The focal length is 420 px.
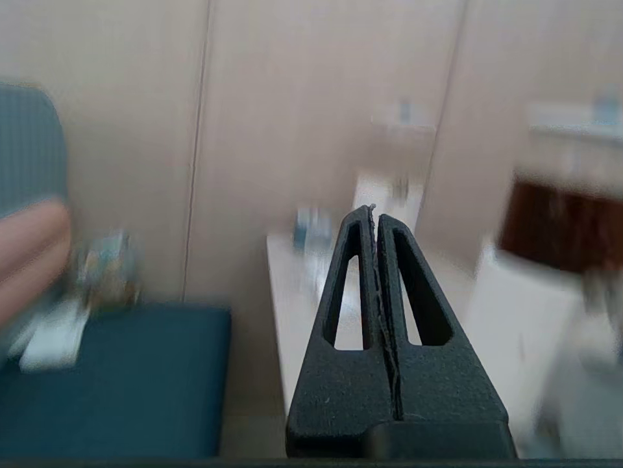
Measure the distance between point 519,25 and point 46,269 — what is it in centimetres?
165.4

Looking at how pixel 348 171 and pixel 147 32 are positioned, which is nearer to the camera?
pixel 147 32

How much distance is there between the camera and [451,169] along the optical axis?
1583 millimetres

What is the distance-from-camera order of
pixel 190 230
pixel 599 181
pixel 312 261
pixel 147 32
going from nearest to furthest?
1. pixel 599 181
2. pixel 312 261
3. pixel 147 32
4. pixel 190 230

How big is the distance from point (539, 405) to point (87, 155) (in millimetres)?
1358

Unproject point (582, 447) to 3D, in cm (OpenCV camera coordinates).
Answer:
(32.8, 25.8, 49.4)

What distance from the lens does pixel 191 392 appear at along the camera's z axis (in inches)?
41.78

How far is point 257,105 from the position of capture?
138.9 centimetres

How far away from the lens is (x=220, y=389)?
3.707 feet

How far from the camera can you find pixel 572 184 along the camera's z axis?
1.696 feet

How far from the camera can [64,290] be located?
1417mm

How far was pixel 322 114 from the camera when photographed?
4.707ft

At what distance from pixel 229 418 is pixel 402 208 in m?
1.07

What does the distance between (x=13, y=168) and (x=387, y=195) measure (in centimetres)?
96.5

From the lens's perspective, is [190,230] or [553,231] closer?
[553,231]

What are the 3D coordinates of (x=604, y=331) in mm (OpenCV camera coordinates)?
(390, 130, 544)

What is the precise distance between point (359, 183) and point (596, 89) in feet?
3.46

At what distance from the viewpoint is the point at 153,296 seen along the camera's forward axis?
1.56m

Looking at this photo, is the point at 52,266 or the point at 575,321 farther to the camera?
the point at 52,266

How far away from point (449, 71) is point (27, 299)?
4.651 ft

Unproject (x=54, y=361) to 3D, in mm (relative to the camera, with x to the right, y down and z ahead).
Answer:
(-657, 326, 1118)

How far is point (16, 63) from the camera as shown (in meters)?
1.22

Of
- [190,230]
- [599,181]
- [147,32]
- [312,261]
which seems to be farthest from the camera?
[190,230]
